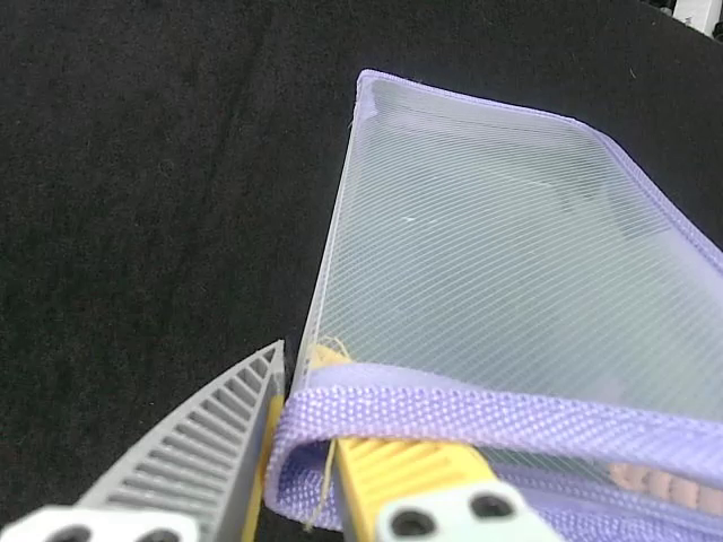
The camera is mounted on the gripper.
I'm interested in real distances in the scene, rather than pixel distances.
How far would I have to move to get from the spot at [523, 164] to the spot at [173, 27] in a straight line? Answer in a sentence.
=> Going straight from the spot at [523, 164] to the spot at [173, 27] covers 0.178 meters.
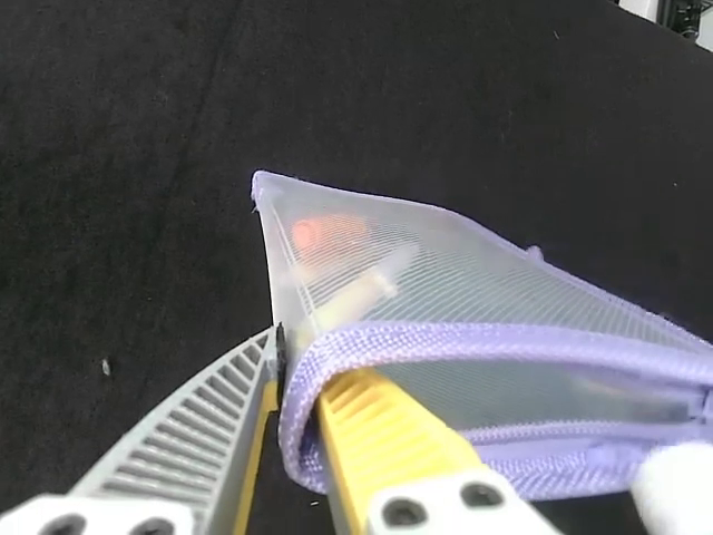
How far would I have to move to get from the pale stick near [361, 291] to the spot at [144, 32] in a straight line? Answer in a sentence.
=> Going straight from the pale stick near [361, 291] to the spot at [144, 32] covers 0.211 meters.
